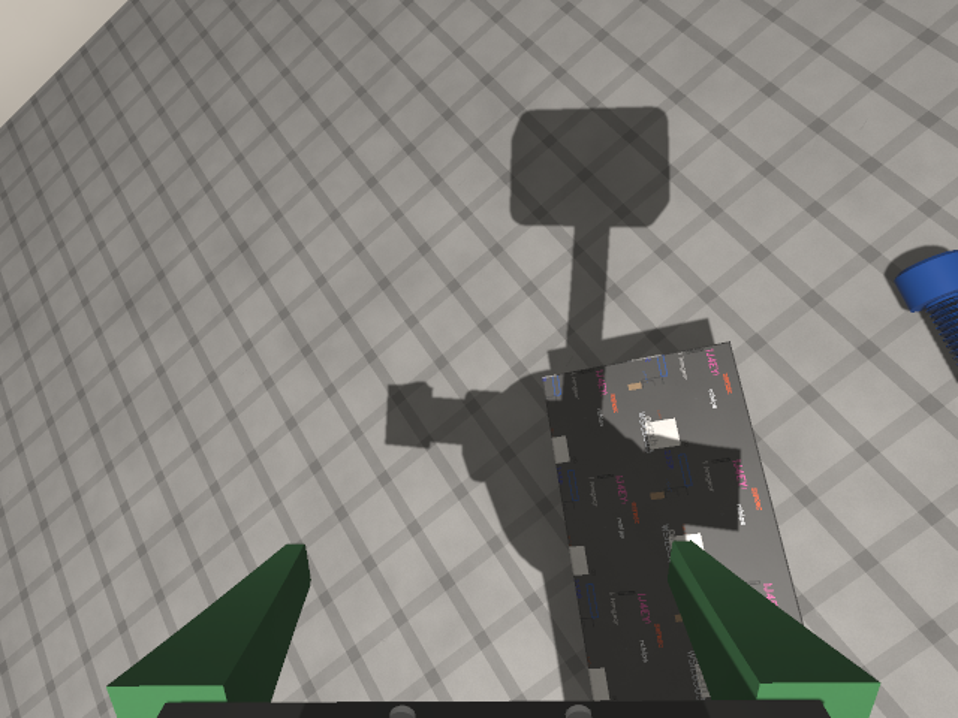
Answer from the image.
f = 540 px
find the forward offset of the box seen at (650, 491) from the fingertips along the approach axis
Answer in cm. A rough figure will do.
8 cm
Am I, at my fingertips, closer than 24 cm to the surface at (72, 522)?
no
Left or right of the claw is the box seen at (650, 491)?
right
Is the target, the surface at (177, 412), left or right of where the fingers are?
left
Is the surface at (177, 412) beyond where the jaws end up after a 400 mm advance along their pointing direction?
no
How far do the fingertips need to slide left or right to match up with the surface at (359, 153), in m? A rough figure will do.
0.10 m left
